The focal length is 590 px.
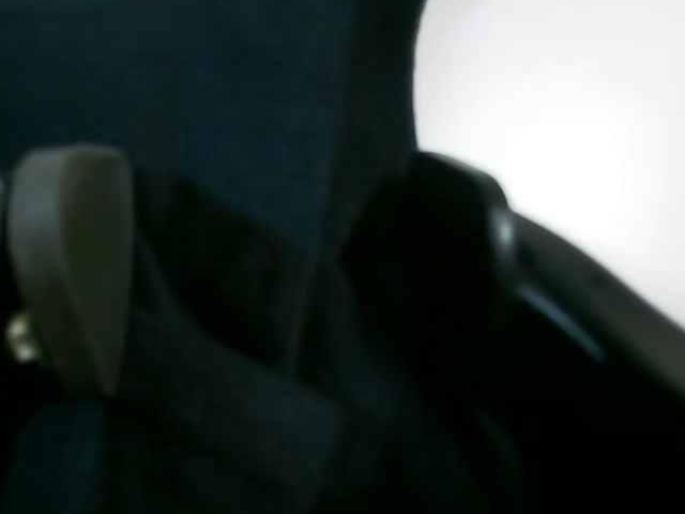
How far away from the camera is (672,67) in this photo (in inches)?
4.77

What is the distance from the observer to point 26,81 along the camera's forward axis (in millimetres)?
106

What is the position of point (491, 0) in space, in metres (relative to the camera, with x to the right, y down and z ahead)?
(0.029, -0.052, 0.121)

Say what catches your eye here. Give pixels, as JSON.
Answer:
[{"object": "cloth", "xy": [224, 119]}]

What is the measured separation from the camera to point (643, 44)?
12.1 cm

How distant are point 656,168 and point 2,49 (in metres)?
0.13

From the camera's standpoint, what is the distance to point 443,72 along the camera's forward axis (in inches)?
4.68

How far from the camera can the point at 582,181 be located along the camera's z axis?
0.12 meters

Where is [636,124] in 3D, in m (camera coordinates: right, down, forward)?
(0.055, -0.025, 0.119)

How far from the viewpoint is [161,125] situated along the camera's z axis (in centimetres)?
10.7

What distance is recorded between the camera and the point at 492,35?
0.12m

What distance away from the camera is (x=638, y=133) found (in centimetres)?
11.9
